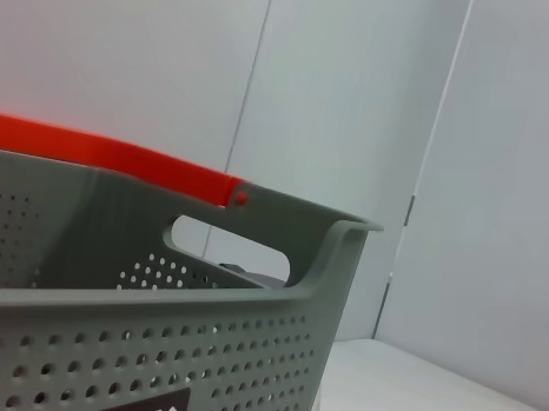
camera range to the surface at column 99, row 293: 24 cm
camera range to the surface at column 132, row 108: 57 cm
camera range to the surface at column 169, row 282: 52 cm
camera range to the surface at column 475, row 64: 95 cm
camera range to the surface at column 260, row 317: 33 cm
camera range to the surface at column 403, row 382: 83 cm
